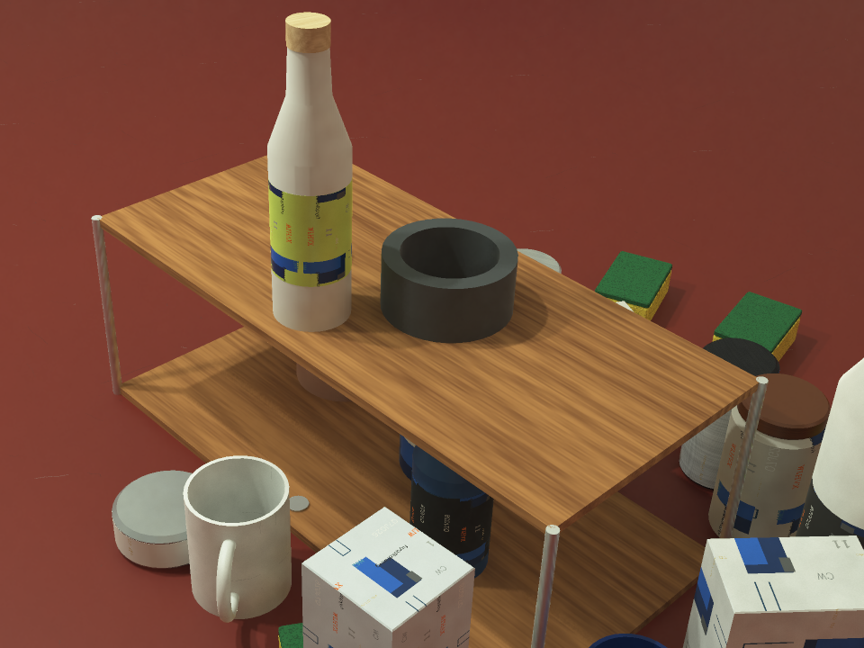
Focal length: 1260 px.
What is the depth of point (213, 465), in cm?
95.5
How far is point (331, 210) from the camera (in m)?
0.892
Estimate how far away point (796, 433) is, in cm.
95.7
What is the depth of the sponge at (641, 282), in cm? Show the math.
Actual size ≈ 6.4 cm
Opposite edges: (611, 266), (665, 295)
Size in the image = sqrt((665 - 611)^2 + (295 - 266)^2) = 61 px
Distance = focal length * actual size / size in the image = 1260 * 6.4 / 61 = 132.2 cm
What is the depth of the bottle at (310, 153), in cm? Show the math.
Actual size ≈ 23.5 cm
Opposite edges: (310, 13), (310, 331)
Size in the image = 331 - 13 = 318 px
Distance = focal length * actual size / size in the image = 1260 * 23.5 / 318 = 93.1 cm
